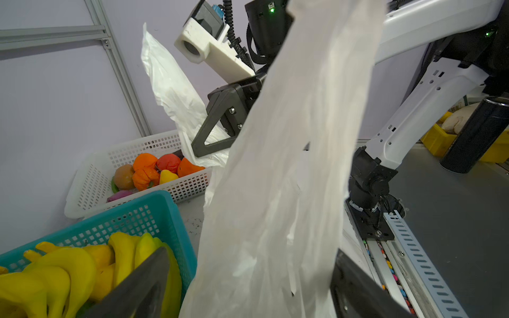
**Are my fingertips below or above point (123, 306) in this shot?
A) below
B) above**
B

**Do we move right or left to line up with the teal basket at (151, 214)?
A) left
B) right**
A

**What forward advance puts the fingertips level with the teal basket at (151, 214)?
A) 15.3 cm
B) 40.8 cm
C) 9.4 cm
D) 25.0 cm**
D

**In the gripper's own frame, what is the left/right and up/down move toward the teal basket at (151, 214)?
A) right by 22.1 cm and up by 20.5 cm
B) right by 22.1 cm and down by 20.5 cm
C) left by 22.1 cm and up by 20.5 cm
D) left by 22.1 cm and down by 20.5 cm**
D

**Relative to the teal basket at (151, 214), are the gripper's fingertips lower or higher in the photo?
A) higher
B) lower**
B

